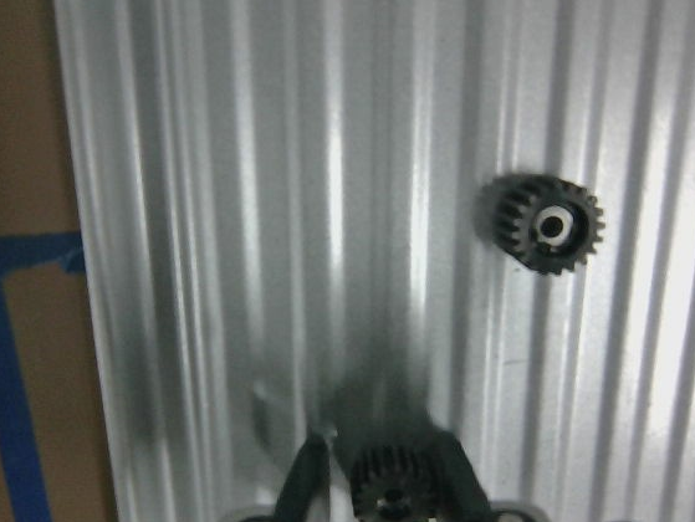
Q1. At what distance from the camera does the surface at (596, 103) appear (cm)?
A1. 13.9 centimeters

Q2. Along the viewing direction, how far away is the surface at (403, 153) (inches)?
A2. 5.4 inches

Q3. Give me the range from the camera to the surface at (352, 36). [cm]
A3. 13.1 centimeters

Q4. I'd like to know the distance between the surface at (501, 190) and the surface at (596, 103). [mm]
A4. 30 millimeters

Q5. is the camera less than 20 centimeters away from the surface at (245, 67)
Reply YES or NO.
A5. YES

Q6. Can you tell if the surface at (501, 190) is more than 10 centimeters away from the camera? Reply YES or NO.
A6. YES

